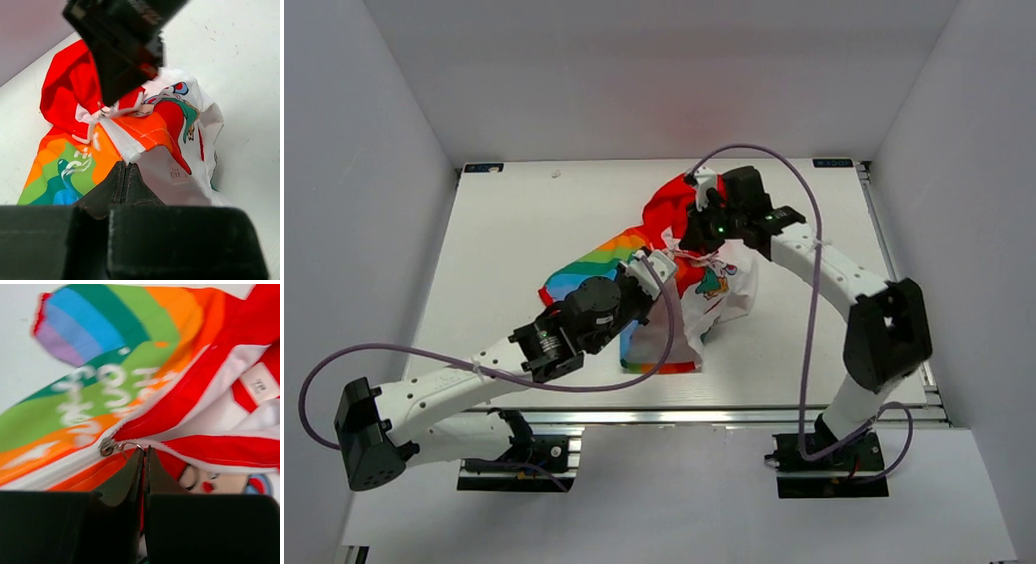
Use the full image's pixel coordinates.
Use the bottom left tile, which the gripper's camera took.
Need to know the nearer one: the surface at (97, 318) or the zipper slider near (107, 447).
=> The zipper slider near (107, 447).
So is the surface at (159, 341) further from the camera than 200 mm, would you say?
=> Yes.
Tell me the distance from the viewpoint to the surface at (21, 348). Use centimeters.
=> Roughly 40.1 cm.
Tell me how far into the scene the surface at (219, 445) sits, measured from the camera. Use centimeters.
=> Roughly 24.0 cm.
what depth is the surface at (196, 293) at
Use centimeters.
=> Roughly 27.7 cm.
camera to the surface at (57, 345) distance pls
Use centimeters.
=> Roughly 35.8 cm.
